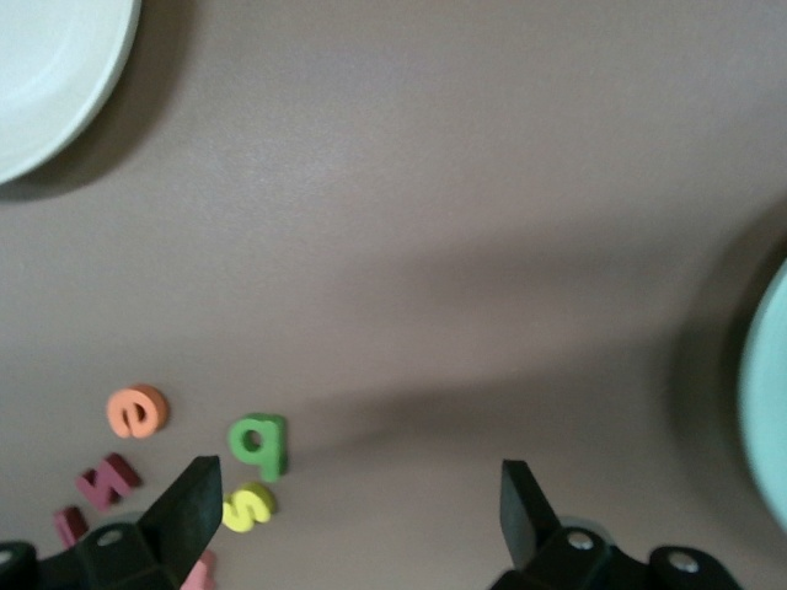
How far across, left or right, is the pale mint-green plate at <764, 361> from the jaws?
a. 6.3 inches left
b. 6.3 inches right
b.
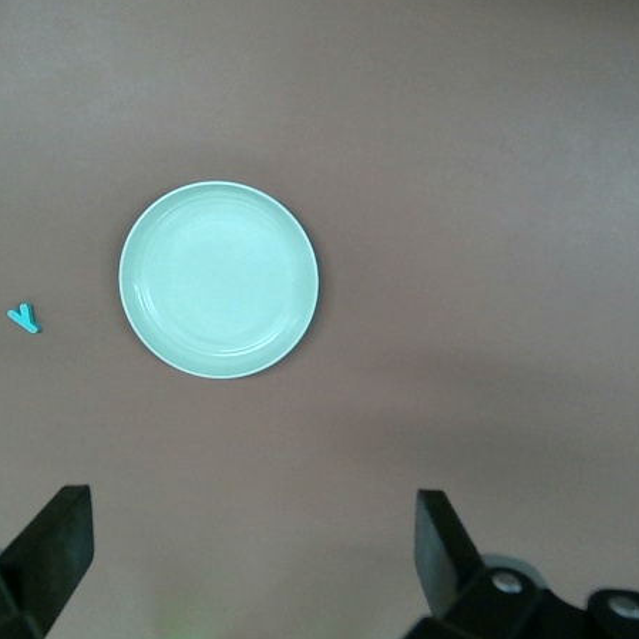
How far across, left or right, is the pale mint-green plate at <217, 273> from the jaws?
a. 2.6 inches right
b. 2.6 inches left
b.
